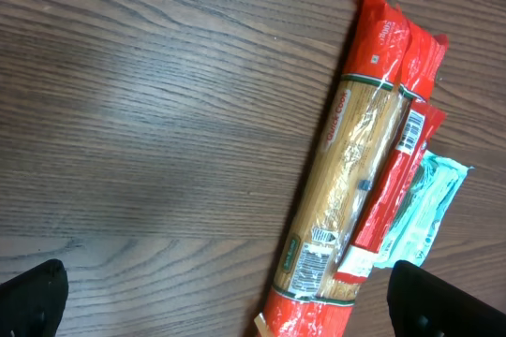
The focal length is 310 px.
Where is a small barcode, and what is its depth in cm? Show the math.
Pixel: (414, 123)
Opposite edges: (404, 151), (418, 113)
Apparent size = √((418 - 404)² + (151 - 113)²) = 40 px
True size ≈ 3.2 cm
Depth = focal length · true size / apparent size = 310 · 3.2 / 40 = 24.8 cm
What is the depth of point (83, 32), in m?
0.177
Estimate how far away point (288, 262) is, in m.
0.251
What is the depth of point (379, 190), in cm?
24.1
